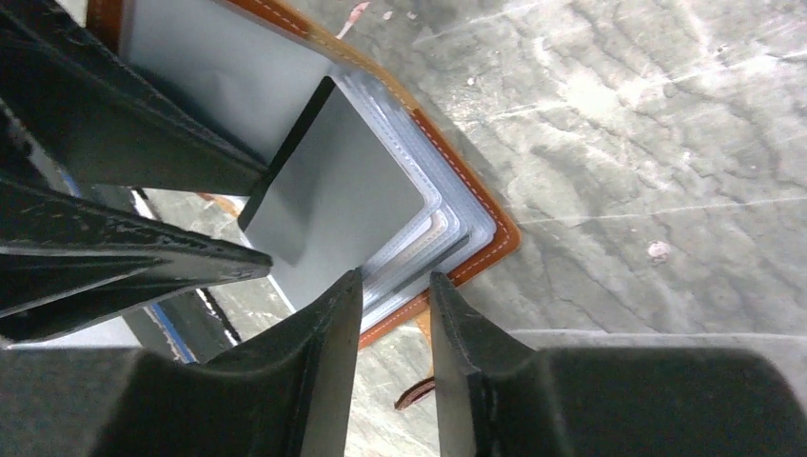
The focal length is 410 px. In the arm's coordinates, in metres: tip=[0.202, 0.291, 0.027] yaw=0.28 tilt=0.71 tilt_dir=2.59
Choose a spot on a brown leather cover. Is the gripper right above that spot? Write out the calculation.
Brown leather cover: pixel (488, 257)
Spot straight below the gripper: (394, 278)
Error right in the picture ~ 0.030 m
Error up in the picture ~ 0.010 m
Picture right, in the arm's axes = (cos(yaw), sin(yaw)) = (cos(0.28), sin(0.28)) = (0.961, 0.276)
Picture up, in the arm's axes = (-sin(yaw), cos(yaw)) = (-0.276, 0.961)
Move = error right * picture right + error up * picture up = 0.030 * (0.961, 0.276) + 0.010 * (-0.276, 0.961) = (0.026, 0.018) m
New position = tip + move = (0.202, 0.291) + (0.026, 0.018) = (0.228, 0.309) m
Distance to move = sqrt(0.026**2 + 0.018**2) = 0.032 m
Lined up (within 0.02 m)? 0.032 >= 0.02, so no
